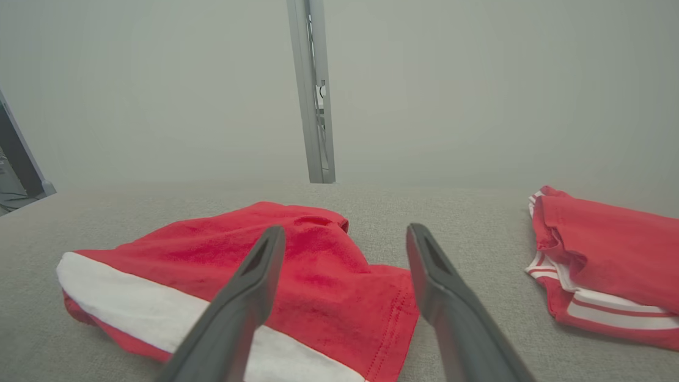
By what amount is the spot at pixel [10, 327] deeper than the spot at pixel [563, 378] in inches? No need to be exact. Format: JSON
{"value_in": 3}
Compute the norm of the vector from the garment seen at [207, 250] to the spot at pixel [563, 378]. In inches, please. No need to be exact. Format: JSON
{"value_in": 11}
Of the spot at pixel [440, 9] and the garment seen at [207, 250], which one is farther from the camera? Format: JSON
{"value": "spot at pixel [440, 9]"}
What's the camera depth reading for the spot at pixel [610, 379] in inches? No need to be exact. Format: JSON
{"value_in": 7}
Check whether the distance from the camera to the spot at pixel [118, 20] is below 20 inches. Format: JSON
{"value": false}
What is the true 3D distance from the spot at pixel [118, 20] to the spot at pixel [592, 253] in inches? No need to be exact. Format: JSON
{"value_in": 40}
